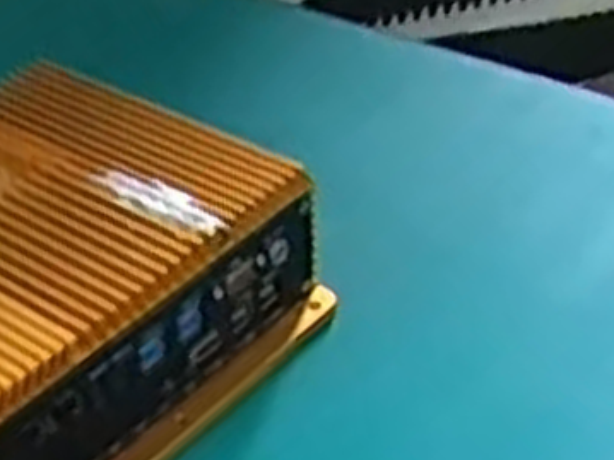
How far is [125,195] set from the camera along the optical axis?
1.714 ft

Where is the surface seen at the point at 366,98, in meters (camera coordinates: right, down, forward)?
(0.030, -0.069, 0.723)

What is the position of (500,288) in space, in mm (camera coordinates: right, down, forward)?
(96, 29, 711)

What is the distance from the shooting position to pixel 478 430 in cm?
73.1

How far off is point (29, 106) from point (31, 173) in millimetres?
54

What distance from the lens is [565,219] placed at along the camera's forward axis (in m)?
0.683

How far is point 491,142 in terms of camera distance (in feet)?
2.268

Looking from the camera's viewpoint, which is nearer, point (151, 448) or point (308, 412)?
point (151, 448)

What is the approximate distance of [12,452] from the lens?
0.454 meters

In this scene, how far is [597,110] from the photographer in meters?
0.687

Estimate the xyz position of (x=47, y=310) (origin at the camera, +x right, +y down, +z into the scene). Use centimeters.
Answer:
(-9.3, 2.9, 48.3)

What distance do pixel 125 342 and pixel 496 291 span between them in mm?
279

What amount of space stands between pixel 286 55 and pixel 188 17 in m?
0.064

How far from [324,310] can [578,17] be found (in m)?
0.580

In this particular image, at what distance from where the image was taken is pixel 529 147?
68.3cm

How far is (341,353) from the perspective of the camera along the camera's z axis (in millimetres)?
745

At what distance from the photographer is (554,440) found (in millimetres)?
718

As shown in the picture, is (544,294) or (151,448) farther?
(544,294)

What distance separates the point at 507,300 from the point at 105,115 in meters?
0.244

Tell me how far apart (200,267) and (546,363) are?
26.7cm
